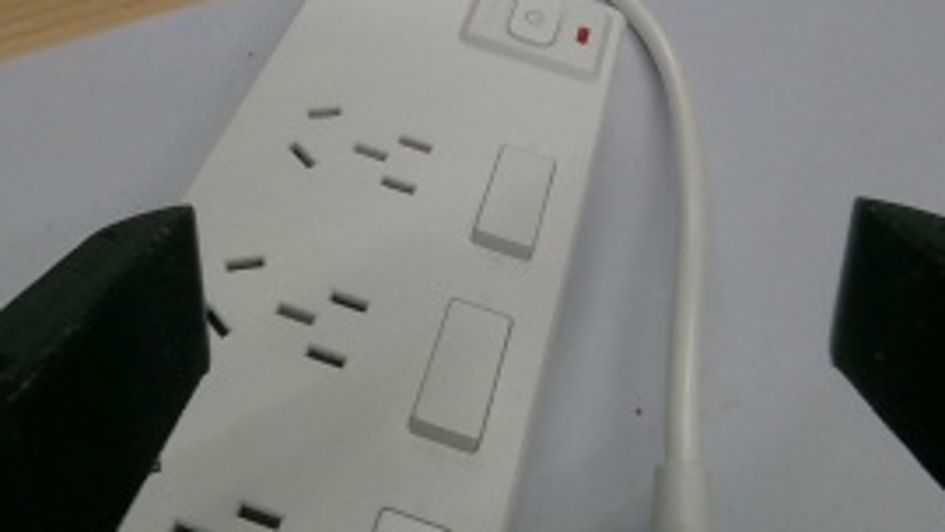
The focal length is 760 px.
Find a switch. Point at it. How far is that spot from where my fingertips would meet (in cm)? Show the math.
Where the fingertips would meet: at (506, 246), depth ≈ 11.4 cm
Switch: at (449, 418), depth ≈ 14.5 cm
Ahead = object depth - fingertip depth = 14.5 - 11.4 = 3.1 cm
Right of the fingertips ≈ -0.8 cm
Down from the fingertips ≈ 3.5 cm
Distance = sqrt(ahead^2 + right^2 + down^2) = sqrt(3.1^2 + (-0.8)^2 + 3.5^2) = 4.7 cm
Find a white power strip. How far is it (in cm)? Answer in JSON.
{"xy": [386, 194], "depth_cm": 17.3}
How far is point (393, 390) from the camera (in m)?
0.148
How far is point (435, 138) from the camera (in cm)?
18.4
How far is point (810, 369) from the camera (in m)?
0.191
